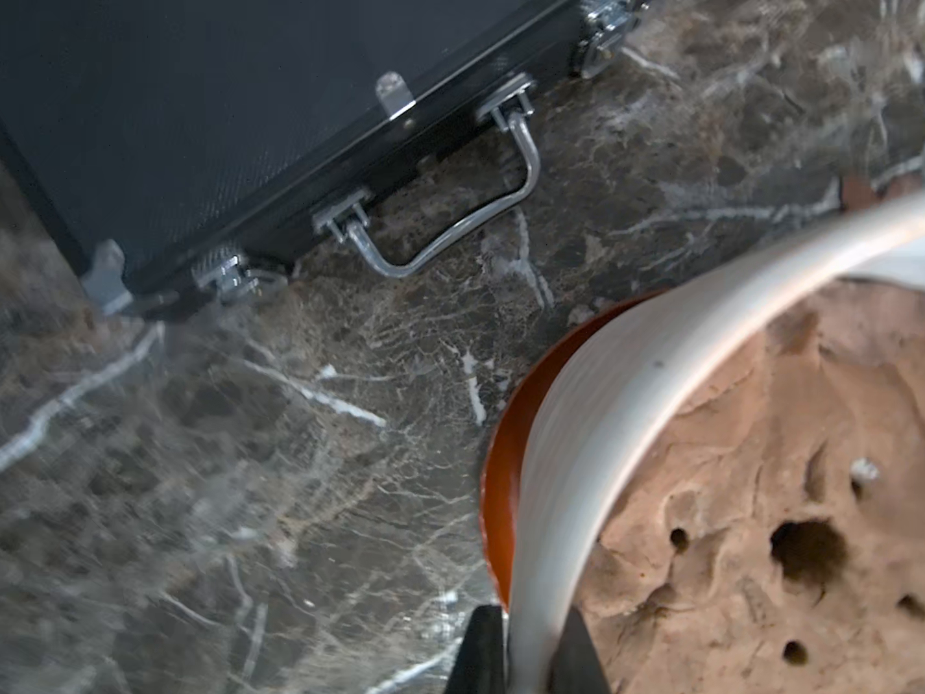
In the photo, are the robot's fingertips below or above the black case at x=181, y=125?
below
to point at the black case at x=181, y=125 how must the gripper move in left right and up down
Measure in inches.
5.6 left / 3.7 up
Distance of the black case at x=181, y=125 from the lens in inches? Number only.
7.0
